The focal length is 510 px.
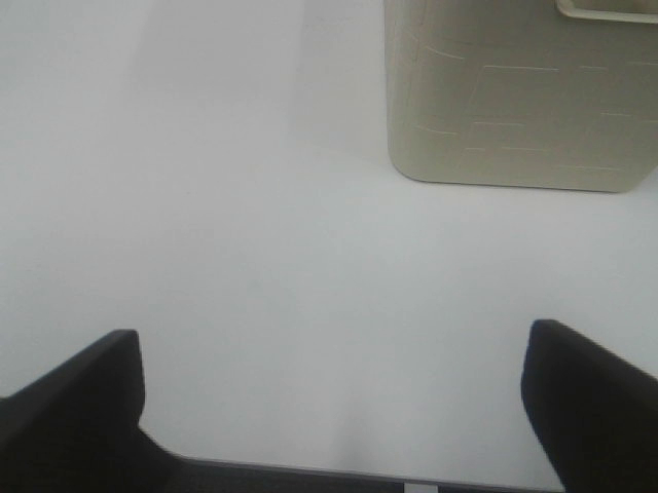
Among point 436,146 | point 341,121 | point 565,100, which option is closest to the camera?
point 565,100

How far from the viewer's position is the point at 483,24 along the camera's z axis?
0.283 m

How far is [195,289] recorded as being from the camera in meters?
0.367

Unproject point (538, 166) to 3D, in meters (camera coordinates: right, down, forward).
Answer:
(0.159, -0.047, 0.394)

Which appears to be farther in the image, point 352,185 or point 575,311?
point 352,185

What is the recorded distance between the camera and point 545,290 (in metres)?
0.375

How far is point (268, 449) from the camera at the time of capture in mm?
310

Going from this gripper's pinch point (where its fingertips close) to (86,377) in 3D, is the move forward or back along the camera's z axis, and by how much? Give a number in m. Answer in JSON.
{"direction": "back", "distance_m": 0.026}

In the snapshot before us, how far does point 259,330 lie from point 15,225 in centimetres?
20.6

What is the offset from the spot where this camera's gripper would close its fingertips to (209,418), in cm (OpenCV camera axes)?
(-7.4, 8.6, 19.9)

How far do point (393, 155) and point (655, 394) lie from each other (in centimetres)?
34.8

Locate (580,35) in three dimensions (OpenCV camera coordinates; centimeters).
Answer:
(13.8, -10.6, 28.5)

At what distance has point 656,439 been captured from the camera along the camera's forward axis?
0.078 meters

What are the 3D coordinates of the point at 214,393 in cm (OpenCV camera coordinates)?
(-7.3, 10.5, 32.7)

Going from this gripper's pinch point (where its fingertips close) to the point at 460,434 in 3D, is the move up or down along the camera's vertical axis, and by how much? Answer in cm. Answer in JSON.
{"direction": "down", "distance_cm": 9.5}

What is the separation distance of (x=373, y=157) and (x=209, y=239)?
0.155 metres

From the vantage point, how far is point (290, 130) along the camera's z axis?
1.496ft

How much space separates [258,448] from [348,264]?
0.139 m

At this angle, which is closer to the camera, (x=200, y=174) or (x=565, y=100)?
(x=565, y=100)

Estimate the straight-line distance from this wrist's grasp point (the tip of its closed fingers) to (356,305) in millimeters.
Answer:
245

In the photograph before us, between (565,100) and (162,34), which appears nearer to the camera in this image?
(565,100)

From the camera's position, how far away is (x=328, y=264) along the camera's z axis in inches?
15.03

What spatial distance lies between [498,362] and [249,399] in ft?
0.541

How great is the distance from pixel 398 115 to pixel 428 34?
86mm

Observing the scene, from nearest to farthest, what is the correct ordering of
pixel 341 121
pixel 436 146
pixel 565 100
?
pixel 565 100
pixel 436 146
pixel 341 121

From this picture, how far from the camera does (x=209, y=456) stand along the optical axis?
30.7cm

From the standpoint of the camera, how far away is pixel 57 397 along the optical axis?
86 millimetres
